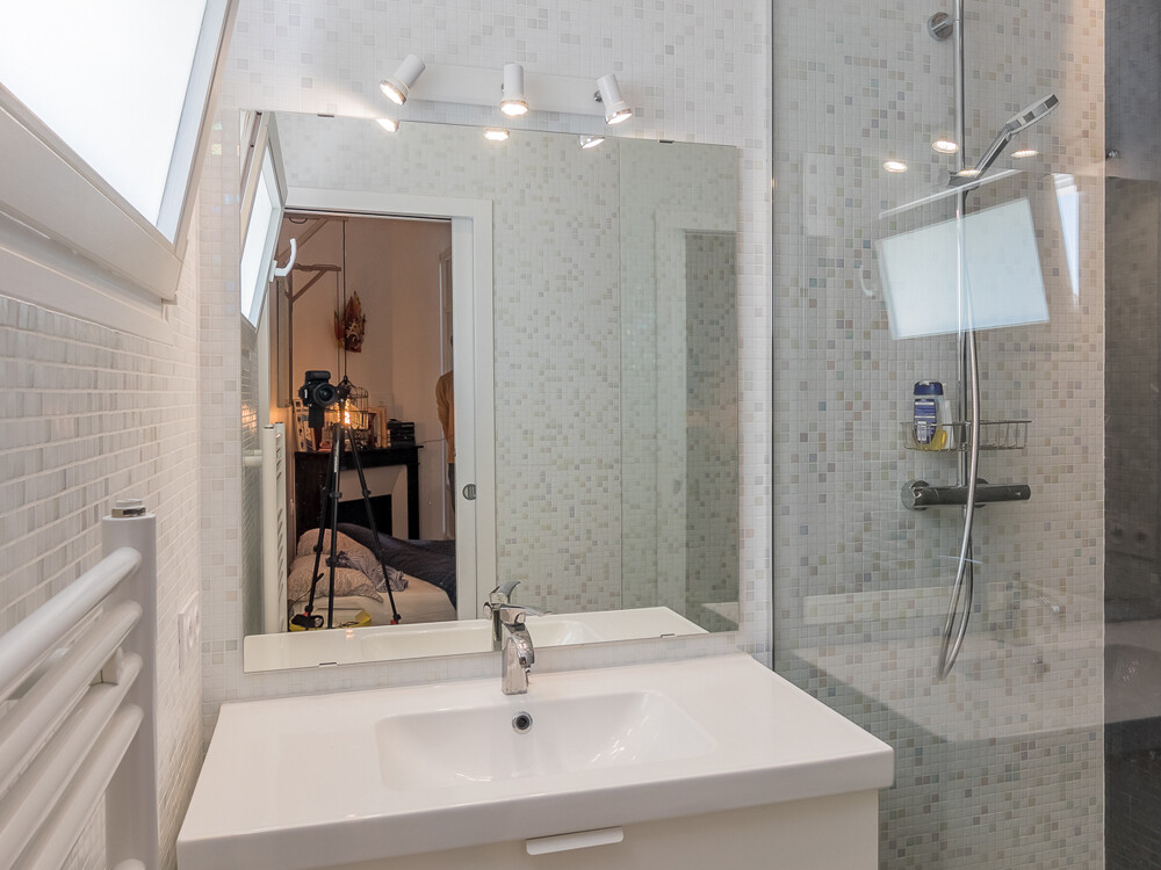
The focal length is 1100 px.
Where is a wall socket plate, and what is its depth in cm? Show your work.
Pixel: (189, 631)
Edges: (184, 669), (194, 593)
Size in pixels = √((194 - 184)² + (669 - 593)²) = 77 px
Physical size ≈ 9.6 cm
Depth = focal length × physical size / size in pixels = 1100 × 9.6 / 77 = 137.1 cm
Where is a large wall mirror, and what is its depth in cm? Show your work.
Pixel: (492, 386)
Edges: (446, 651), (534, 131)
Size in pixels = √((534 - 446)² + (651 - 131)²) = 527 px
Physical size ≈ 75.9 cm
Depth = focal length × physical size / size in pixels = 1100 × 75.9 / 527 = 158.4 cm
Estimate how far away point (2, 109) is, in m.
0.727
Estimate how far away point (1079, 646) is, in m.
1.283
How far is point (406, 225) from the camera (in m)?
1.533
